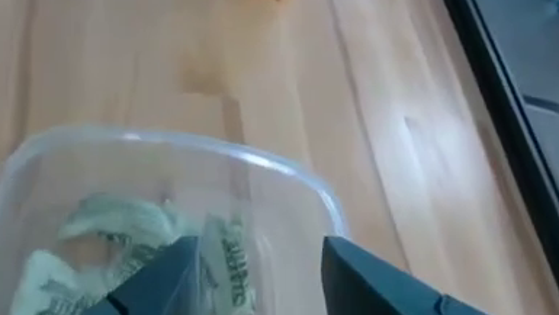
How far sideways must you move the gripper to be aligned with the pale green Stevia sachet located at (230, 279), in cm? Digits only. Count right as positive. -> -1
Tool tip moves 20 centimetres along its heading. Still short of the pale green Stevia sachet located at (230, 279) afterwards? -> nope
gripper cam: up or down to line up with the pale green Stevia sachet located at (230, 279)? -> down
